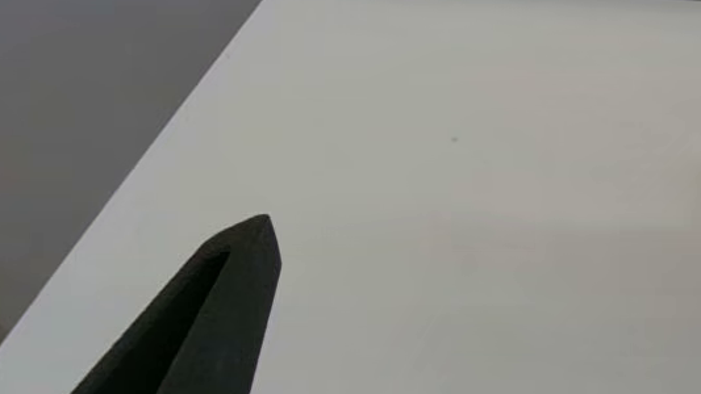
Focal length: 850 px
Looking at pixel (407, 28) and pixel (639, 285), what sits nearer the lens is pixel (639, 285).
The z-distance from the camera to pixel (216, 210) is 47.7 centimetres.
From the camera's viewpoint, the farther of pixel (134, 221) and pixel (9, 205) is pixel (9, 205).
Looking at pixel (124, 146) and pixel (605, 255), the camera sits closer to pixel (605, 255).
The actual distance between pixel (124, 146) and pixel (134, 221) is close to 45.5 centimetres.
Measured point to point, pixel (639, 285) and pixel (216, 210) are 22.6 centimetres apart.
